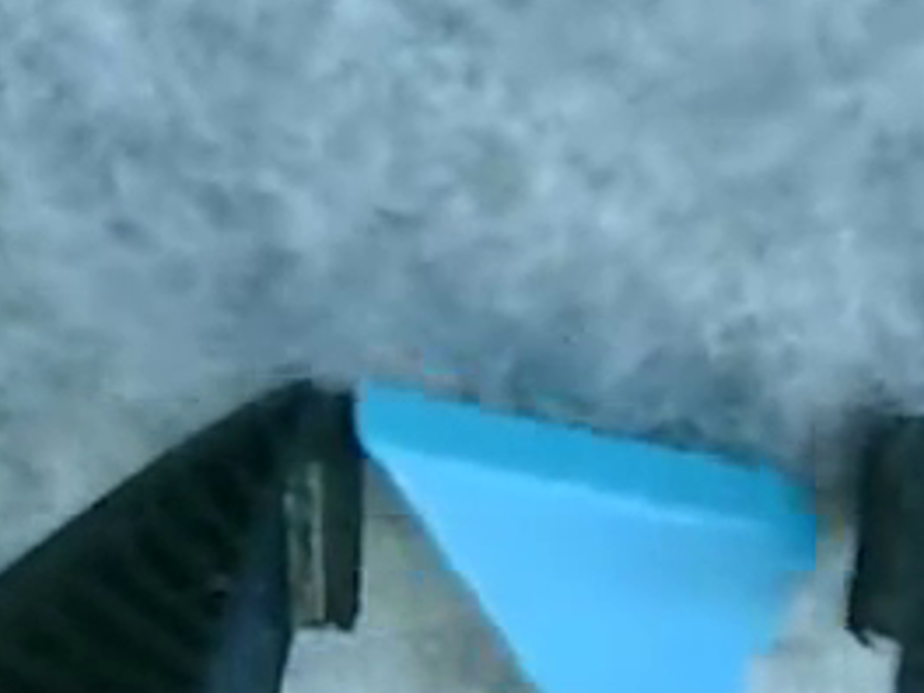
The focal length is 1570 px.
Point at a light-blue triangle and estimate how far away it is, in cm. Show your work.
Position in the image: (638, 568)
Opposite edges: (503, 630), (742, 466)
Apparent size = √((742 - 503)² + (630 - 466)²) = 290 px
Physical size ≈ 2.1 cm
Distance from the camera = focal length × physical size / apparent size = 1570 × 2.1 / 290 = 11.4 cm
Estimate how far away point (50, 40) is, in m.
0.10
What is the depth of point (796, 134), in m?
0.10
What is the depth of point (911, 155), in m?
0.11
